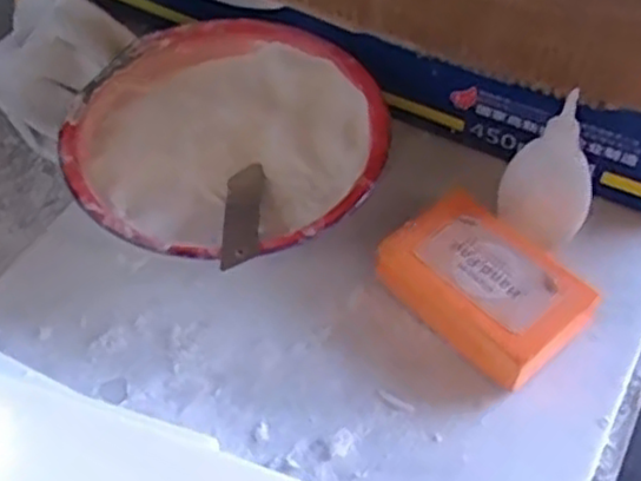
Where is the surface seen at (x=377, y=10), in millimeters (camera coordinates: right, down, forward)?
(30, -121, 431)

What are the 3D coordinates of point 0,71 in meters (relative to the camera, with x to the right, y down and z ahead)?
(-0.188, -0.099, 0.482)

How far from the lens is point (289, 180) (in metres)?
0.434

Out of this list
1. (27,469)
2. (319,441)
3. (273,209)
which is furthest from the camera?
(273,209)

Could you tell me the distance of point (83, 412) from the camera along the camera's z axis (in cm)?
31.3

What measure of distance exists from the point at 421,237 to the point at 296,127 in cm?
9.7

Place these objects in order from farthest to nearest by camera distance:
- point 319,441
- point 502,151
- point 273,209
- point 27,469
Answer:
point 502,151 > point 273,209 > point 319,441 > point 27,469

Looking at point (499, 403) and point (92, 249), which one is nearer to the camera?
point (499, 403)

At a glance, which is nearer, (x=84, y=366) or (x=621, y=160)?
(x=84, y=366)

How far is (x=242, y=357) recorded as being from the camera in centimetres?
40.6

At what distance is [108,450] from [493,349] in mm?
180

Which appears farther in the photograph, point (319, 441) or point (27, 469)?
point (319, 441)

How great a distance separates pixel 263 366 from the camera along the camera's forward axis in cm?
40.4

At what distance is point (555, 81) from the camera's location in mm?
413

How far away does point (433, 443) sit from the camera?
0.380m

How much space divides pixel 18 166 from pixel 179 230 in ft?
0.448

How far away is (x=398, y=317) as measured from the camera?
0.423m

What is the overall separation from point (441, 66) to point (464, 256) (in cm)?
11.3

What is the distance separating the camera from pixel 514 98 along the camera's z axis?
439mm

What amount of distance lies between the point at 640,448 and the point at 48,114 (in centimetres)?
105.2

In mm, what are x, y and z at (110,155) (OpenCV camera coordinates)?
(-111, -45, 433)

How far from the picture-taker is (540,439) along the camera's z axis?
1.239ft

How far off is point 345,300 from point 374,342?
0.028 m
